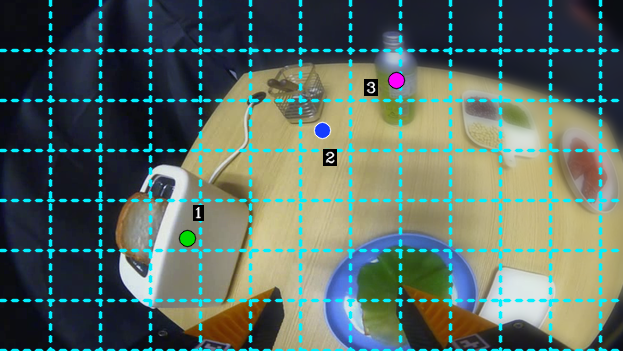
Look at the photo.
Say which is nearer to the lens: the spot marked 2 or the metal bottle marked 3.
It's the metal bottle marked 3.

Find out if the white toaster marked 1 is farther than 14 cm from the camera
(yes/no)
Yes.

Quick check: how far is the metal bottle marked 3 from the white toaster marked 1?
Roughly 37.0 cm.

